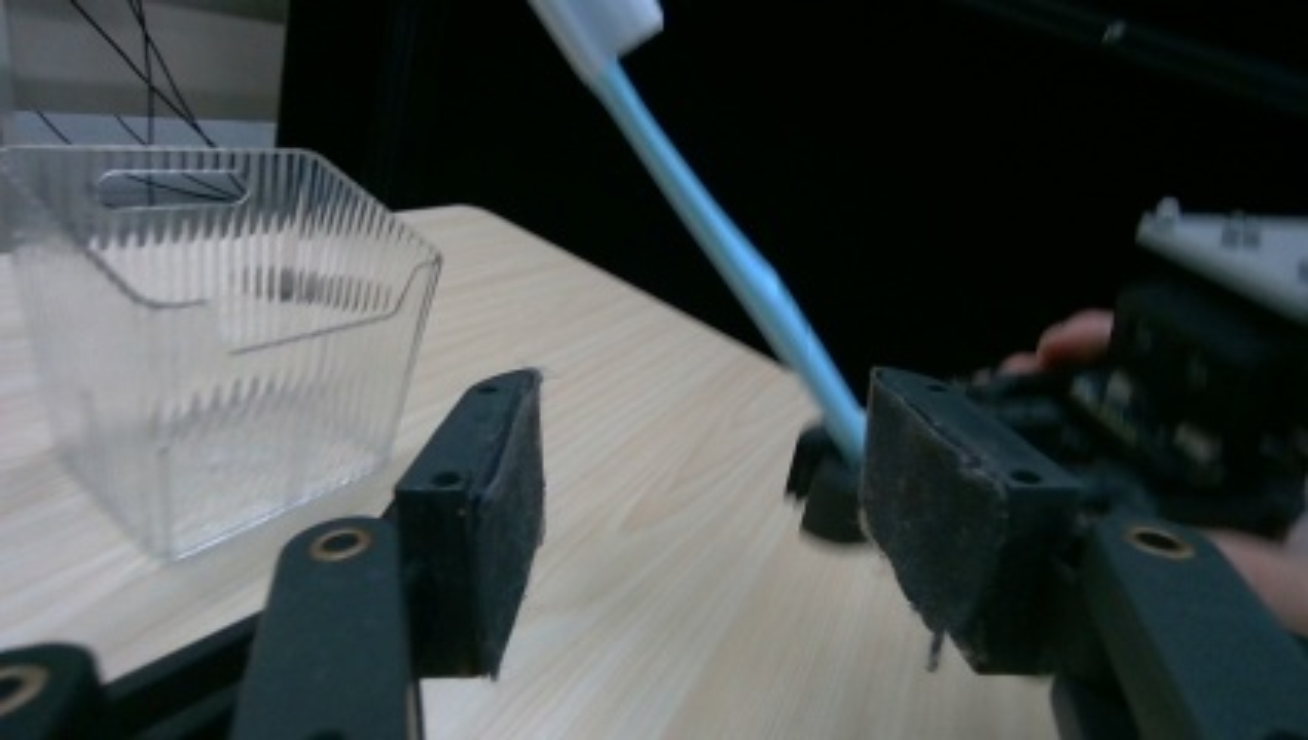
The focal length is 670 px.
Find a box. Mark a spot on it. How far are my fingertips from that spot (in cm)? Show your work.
Where the fingertips would meet: pixel (710, 414), depth ≈ 11.4 cm
Box: pixel (217, 331), depth ≈ 19.5 cm
Ahead = object depth - fingertip depth = 19.5 - 11.4 = 8.1 cm
Right of the fingertips ≈ -13.7 cm
Down from the fingertips ≈ -1.9 cm
Straight-line distance = √(ahead² + right² + down²) = √(8.1² + (-13.7)² + (-1.9)²) = 16.0 cm
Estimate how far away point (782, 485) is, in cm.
40.5
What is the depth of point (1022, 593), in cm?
7.2
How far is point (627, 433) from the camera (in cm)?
39.7
